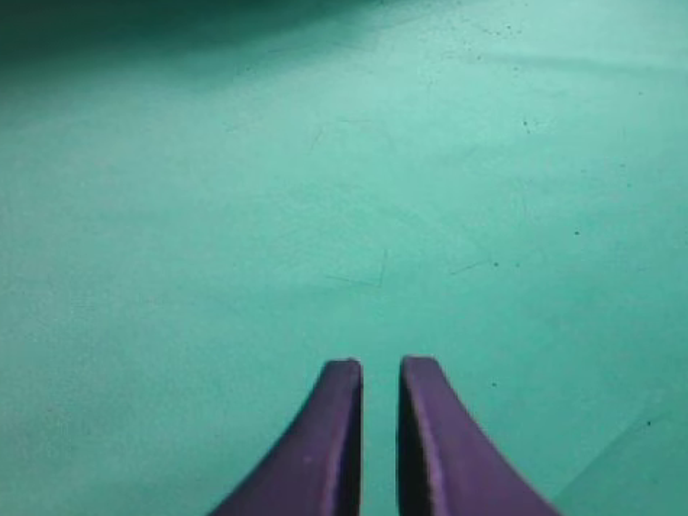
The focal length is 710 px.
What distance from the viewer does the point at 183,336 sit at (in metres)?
0.33

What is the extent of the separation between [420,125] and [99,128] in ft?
0.64

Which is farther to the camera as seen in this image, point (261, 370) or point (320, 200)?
point (320, 200)

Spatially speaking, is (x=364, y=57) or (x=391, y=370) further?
(x=364, y=57)

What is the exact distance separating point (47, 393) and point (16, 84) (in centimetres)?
22.0

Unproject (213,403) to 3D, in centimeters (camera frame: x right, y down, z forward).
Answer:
(-5.4, 6.1, 30.4)

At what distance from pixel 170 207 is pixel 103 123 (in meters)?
0.08

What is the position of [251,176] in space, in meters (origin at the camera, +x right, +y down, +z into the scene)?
(-0.052, -0.046, 0.403)

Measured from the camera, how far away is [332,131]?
1.441ft

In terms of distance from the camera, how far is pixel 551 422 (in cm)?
31.4

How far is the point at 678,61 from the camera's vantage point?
54.8 centimetres

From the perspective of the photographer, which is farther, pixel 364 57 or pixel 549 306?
pixel 364 57

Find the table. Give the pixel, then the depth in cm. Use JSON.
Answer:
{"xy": [517, 192], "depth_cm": 41.8}

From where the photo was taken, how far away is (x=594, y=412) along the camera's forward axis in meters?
0.32

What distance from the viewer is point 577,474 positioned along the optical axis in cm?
29.8

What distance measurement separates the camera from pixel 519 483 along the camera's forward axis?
8.2 cm

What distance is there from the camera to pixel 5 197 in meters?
0.37

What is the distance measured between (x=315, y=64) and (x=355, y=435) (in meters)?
0.42
